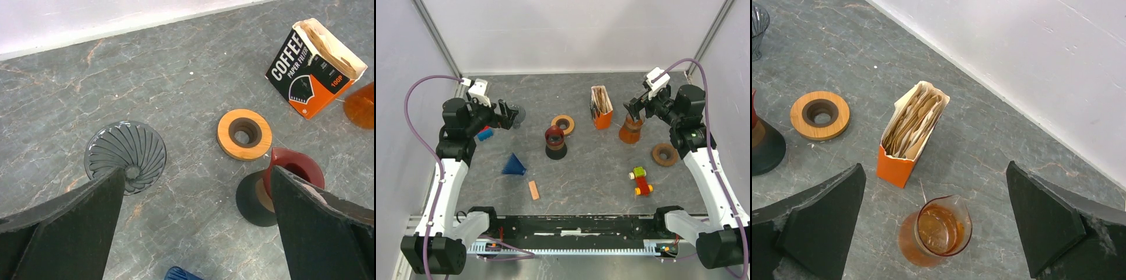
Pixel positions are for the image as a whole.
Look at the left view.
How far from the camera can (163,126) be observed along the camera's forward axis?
1.533 feet

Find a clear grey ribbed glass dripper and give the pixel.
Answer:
(125,154)

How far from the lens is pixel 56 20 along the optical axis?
504 millimetres

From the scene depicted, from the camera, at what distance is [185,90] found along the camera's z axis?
1.660 ft

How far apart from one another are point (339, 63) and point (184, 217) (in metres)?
0.357

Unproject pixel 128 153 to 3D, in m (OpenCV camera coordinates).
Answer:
(-0.092, 0.022, 0.401)

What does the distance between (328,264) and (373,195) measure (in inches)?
18.74

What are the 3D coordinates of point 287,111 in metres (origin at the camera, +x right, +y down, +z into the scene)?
(0.206, -0.059, 0.507)

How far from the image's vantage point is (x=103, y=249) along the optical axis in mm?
119

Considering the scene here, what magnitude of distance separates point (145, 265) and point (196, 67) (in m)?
0.384

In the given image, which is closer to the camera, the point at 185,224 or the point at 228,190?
the point at 185,224

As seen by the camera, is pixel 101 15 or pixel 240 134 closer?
pixel 240 134

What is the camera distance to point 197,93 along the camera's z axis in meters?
0.506

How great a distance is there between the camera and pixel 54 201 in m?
0.095

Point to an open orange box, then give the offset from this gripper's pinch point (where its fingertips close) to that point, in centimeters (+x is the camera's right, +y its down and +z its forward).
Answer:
[313, 67], offset (21.3, -14.4, 27.3)

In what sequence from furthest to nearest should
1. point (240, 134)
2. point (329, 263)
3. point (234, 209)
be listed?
1. point (240, 134)
2. point (234, 209)
3. point (329, 263)

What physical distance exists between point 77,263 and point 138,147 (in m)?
0.304

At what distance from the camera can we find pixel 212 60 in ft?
1.795

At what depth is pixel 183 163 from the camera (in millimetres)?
440
